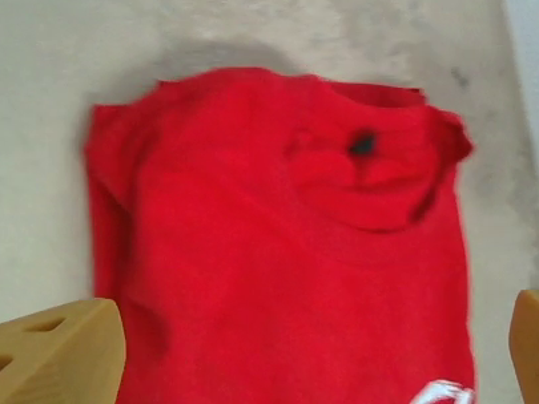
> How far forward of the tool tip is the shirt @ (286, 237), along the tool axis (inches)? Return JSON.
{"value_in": 5.3}
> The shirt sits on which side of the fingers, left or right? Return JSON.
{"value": "left"}
